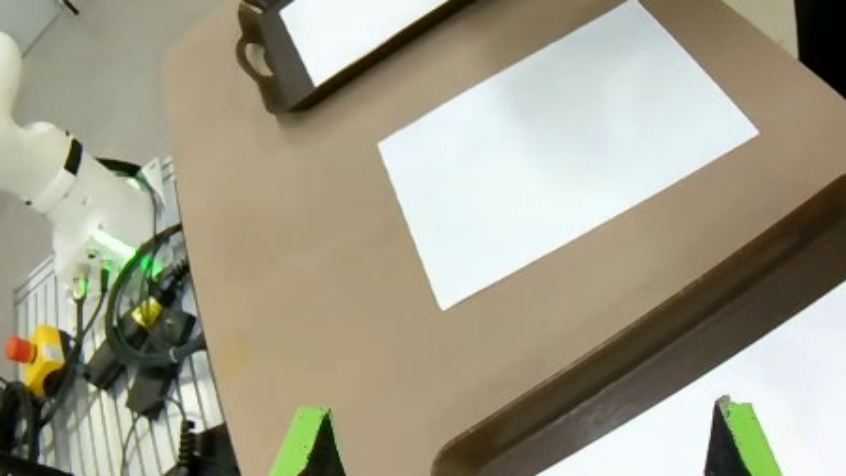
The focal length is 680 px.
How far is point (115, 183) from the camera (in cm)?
86.5
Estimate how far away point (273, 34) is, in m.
0.83
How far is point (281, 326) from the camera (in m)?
0.59
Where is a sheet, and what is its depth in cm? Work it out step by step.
Pixel: (589, 126)
Edges: (410, 226), (697, 66)
Size in the image = √((697 − 410)² + (226 − 66)²) = 329 px
Real size ≈ 29.4 cm
Depth = focal length × real size ÷ size in the image = 680 × 29.4 ÷ 329 = 60.8 cm
